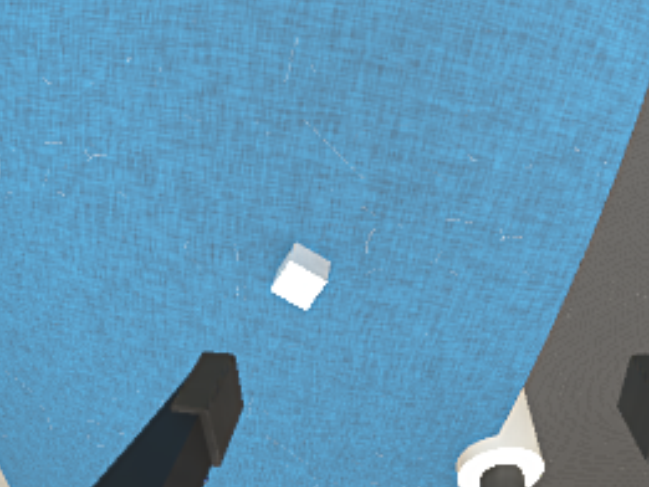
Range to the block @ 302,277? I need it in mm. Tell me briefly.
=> The block @ 302,277 is at a depth of 379 millimetres.
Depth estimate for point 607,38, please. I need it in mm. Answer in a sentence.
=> As far as I can tell, point 607,38 is 298 millimetres from the camera.
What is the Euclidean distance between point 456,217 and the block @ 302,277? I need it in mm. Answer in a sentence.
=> Measured in 3D, the distance from point 456,217 to the block @ 302,277 is 119 millimetres.
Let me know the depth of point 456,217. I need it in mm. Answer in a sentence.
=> From the viewpoint of this photo, point 456,217 is 375 millimetres away.
